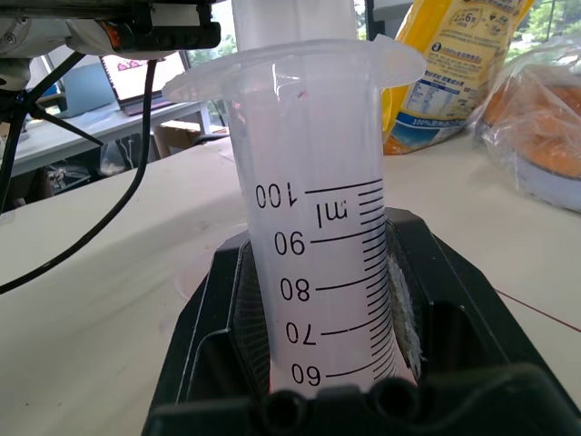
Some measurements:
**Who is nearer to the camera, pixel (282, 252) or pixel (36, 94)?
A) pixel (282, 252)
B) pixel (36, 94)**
A

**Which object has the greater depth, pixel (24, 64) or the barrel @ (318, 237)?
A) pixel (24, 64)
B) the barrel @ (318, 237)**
A

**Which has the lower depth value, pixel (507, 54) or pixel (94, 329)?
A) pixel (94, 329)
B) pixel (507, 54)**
A

